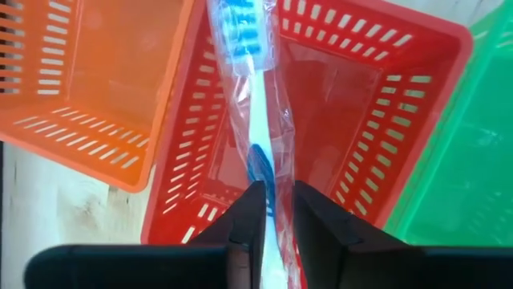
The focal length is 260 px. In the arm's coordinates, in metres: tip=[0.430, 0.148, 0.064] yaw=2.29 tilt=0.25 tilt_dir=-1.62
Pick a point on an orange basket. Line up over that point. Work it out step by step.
Orange basket: pixel (95, 88)
Going straight down, the gripper lands at: (291, 158)
Error right in the picture ≈ -0.138 m
Error up in the picture ≈ 0.048 m
Picture right, in the arm's axes = (cos(yaw), sin(yaw)) = (cos(2.29), sin(2.29)) = (-0.659, 0.752)
Picture up, in the arm's axes = (-sin(yaw), cos(yaw)) = (-0.752, -0.659)
Move = error right · picture right + error up · picture up = -0.138 · (-0.659, 0.752) + 0.048 · (-0.752, -0.659) = (0.055, -0.135) m
New position = tip + move = (0.430, 0.148) + (0.055, -0.135) = (0.485, 0.013) m
Distance to move = √(0.055² + (-0.135)²) = 0.146 m
Lined up before the move (within 0.02 m)? 0.146 ≥ 0.02, so no
